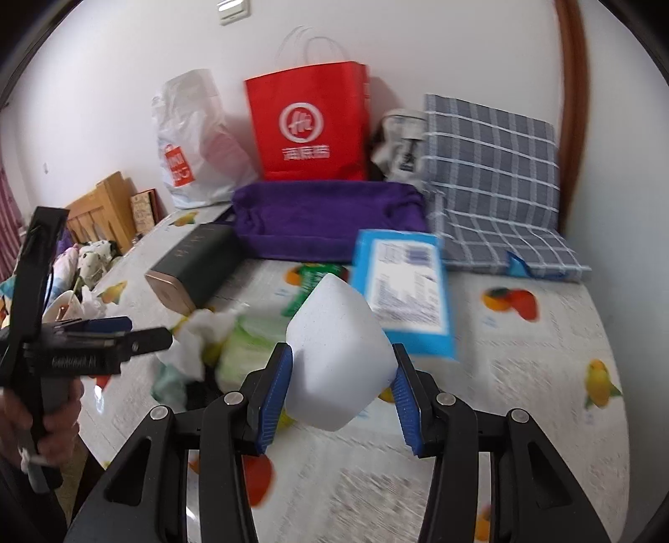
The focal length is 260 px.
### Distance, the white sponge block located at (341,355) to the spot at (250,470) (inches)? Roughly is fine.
Approximately 6in.

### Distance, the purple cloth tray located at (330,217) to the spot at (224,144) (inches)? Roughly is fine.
Approximately 12in.

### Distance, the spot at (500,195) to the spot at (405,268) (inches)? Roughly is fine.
Approximately 11in.

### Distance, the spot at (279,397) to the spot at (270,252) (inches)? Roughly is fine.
Approximately 11in.

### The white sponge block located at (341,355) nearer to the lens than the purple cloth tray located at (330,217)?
Yes

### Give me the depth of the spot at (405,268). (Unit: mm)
It's 234mm away.

